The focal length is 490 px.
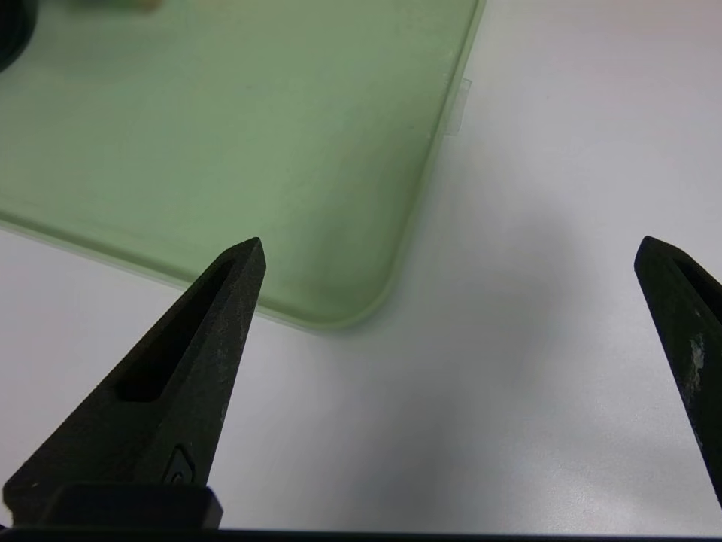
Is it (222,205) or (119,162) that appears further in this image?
(119,162)

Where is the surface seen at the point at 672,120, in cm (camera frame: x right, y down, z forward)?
(14.5, -7.0, 21.4)

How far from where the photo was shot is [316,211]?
0.249 metres

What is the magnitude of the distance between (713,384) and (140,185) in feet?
0.912

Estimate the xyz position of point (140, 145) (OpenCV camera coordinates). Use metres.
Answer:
(-0.122, -0.070, 0.284)

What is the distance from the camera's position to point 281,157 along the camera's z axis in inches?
10.22

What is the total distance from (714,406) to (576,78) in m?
0.196

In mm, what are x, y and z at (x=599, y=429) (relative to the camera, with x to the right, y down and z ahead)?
(101, 67, 197)

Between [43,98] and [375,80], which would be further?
[43,98]

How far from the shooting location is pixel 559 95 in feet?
0.755

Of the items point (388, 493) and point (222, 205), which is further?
point (222, 205)

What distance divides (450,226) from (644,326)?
0.097 meters

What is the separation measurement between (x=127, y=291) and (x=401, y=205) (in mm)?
153

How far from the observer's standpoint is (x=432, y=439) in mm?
214

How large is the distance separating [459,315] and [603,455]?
0.084 meters

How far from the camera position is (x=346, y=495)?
21.9 cm

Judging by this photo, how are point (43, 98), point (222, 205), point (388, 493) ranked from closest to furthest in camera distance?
point (388, 493) < point (222, 205) < point (43, 98)

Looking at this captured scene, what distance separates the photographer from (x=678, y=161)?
0.210 meters

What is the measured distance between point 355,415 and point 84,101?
242 millimetres

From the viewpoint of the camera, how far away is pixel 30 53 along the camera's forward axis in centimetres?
31.9

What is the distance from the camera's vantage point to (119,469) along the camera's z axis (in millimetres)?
64

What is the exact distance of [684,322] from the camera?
0.298 feet

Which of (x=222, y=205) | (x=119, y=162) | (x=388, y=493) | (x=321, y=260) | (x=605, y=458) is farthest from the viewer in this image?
(x=119, y=162)
